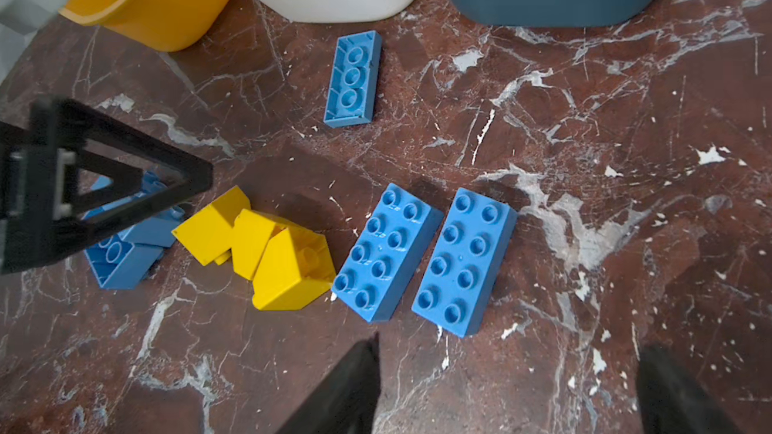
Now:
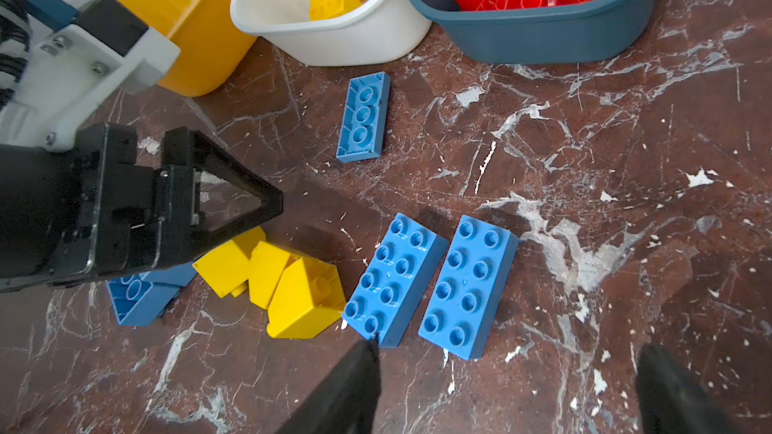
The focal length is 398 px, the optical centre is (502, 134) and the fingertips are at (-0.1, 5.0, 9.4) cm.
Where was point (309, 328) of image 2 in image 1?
[297, 299]
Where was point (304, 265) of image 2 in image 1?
[291, 236]
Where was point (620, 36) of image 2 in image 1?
[632, 0]
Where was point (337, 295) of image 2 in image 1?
[326, 266]
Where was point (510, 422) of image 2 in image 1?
[506, 399]
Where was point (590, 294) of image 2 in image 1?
[591, 272]
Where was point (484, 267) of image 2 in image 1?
[481, 243]
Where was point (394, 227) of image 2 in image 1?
[386, 198]
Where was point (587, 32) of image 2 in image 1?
out of view
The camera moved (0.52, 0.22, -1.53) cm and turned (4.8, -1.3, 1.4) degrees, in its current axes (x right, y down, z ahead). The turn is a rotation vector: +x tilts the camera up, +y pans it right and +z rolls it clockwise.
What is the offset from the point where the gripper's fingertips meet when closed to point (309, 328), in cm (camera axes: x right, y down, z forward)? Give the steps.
Same point in image 1: (297, 299)
Lens distortion: small, but non-square pixels can throw off triangulation
Depth by eye: about 23.7 cm
Right of the camera: about -11.5 cm
Down from the camera: about 10.8 cm
From the fingertips = (right, down, depth) - fingertips = (-11.5, 10.8, 23.7) - (-0.1, 5.0, 9.4) = (-11.4, 5.8, 14.3) cm
Would closing now pinch that exact spot? no
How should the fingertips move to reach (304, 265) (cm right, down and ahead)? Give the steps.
Same point in image 1: (291, 236)
Lens distortion: small, but non-square pixels can throw off triangulation
Depth by eye: about 23.8 cm
Right of the camera: about -11.8 cm
Down from the camera: about 7.4 cm
From the fingertips = (right, down, depth) - fingertips = (-11.8, 7.4, 23.8) - (-0.1, 5.0, 9.4) = (-11.7, 2.4, 14.4) cm
Would closing now pinch that exact spot? no
